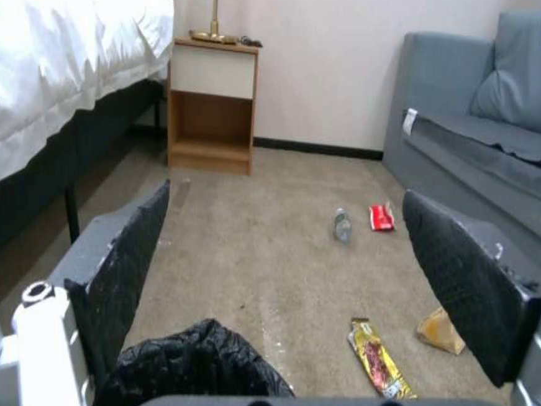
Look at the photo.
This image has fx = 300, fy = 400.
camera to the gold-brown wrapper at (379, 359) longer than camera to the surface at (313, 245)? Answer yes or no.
no
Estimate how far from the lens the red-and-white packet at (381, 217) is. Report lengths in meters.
around 1.243 m
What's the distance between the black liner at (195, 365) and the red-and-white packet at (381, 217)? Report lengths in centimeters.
around 107.8 cm
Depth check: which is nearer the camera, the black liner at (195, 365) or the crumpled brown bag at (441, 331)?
the black liner
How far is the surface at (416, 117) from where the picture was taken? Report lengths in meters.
around 1.468 m
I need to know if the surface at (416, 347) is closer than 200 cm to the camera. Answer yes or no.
yes
